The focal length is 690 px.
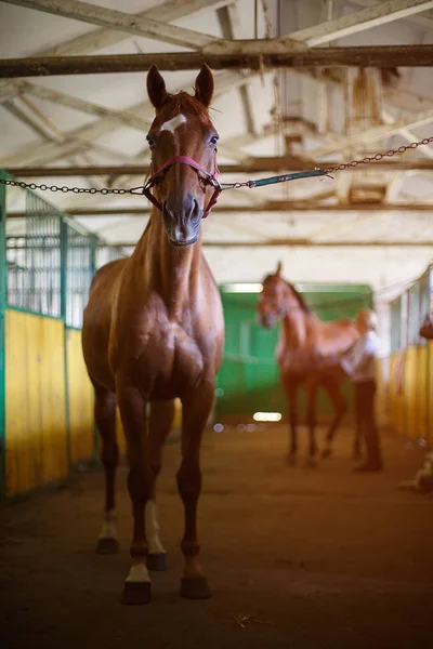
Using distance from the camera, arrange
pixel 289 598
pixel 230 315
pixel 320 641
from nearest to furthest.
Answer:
pixel 320 641, pixel 289 598, pixel 230 315

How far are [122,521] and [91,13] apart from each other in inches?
145

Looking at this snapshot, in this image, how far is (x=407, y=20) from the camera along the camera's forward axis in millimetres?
6805

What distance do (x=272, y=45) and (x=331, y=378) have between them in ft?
17.9

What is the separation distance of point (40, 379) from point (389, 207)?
19.9ft

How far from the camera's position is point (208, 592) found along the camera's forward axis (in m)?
3.13

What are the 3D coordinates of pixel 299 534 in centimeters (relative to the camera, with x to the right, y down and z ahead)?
(53, 135, 443)

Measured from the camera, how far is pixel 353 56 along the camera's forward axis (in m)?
5.04

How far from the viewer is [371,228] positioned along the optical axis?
14.8 m

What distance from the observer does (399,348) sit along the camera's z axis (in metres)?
12.1

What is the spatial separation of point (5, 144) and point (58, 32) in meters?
2.94

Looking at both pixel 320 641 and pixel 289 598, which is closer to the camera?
pixel 320 641

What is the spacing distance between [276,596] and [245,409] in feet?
39.8

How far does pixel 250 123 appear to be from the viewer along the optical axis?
11016 mm

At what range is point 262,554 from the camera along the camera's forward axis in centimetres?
392

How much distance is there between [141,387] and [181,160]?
1.07 metres

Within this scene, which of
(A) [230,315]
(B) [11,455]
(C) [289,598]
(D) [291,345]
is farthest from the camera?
(A) [230,315]

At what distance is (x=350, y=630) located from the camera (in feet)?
8.80

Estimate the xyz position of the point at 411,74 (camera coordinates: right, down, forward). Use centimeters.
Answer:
(235, -302, 829)

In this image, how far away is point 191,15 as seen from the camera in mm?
6832

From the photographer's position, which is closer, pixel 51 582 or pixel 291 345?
pixel 51 582

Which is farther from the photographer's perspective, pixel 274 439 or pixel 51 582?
pixel 274 439

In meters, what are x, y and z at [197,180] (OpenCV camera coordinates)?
(-0.08, -0.60, 2.86)
